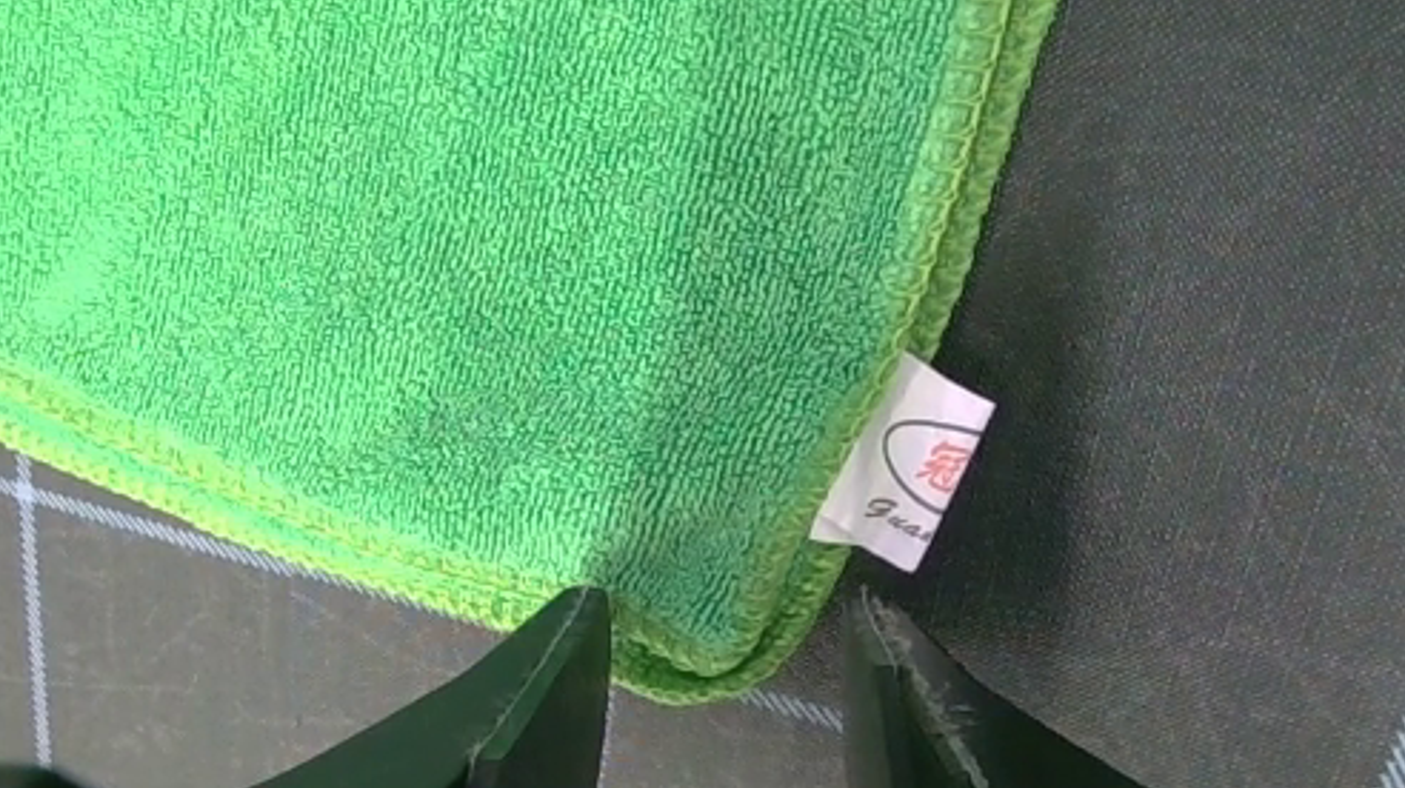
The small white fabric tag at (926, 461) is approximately 14 millimeters in width.
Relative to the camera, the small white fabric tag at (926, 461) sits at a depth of 140 millimeters.
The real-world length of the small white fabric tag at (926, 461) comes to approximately 24 millimeters.
